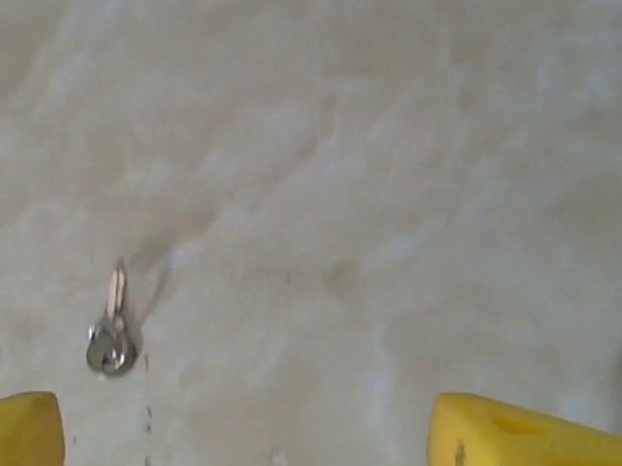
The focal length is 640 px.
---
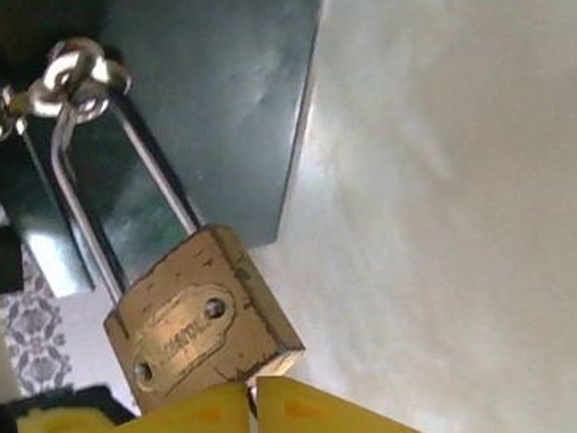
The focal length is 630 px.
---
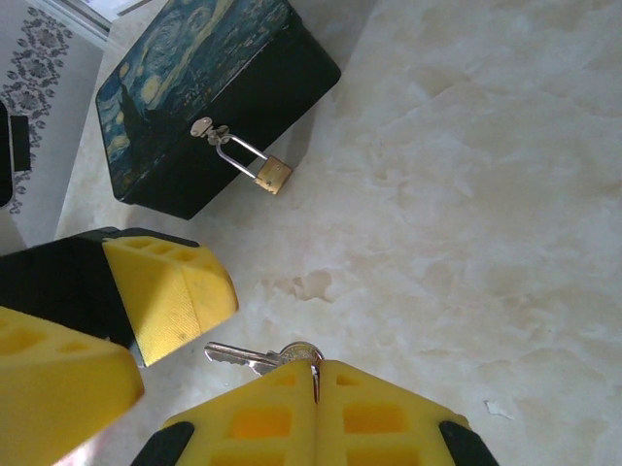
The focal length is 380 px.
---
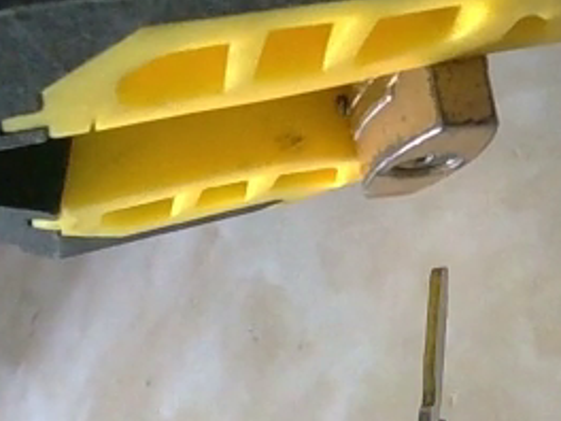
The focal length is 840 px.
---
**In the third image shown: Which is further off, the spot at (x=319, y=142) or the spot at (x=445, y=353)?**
spot at (x=319, y=142)

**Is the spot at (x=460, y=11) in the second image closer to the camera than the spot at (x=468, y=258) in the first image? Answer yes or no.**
yes

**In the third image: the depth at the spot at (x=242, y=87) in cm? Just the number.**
32.3

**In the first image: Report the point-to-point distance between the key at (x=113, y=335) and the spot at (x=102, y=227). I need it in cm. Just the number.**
3.6

